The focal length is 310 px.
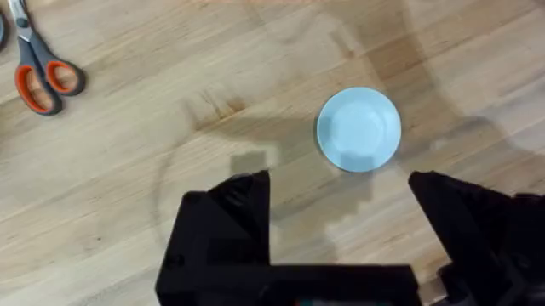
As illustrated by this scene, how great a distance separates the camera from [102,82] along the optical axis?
0.408m

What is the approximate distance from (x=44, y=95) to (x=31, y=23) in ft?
0.310

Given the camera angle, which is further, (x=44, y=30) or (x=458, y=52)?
(x=458, y=52)

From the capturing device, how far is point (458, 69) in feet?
1.419

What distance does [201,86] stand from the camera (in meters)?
0.414

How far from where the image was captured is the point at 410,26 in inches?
16.83

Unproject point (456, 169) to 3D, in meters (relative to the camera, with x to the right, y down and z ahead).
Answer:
(0.262, 0.019, 0.435)

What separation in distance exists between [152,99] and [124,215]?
159 mm

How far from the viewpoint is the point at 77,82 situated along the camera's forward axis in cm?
39.6

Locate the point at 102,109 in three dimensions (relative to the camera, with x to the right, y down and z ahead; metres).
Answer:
(-0.221, -0.062, 0.409)

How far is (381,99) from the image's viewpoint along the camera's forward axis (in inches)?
16.51

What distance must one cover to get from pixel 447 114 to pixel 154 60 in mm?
407

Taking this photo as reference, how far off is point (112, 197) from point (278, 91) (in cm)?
26.2

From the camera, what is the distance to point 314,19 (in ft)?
1.380

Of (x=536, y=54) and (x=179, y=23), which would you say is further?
(x=536, y=54)

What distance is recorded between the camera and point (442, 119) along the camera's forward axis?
1.420ft

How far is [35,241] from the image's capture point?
408 millimetres

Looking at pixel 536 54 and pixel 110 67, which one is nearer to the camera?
pixel 110 67

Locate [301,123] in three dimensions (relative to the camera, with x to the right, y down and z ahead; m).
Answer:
(0.043, -0.044, 0.423)

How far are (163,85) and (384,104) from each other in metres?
0.298

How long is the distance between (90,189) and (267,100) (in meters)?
0.263
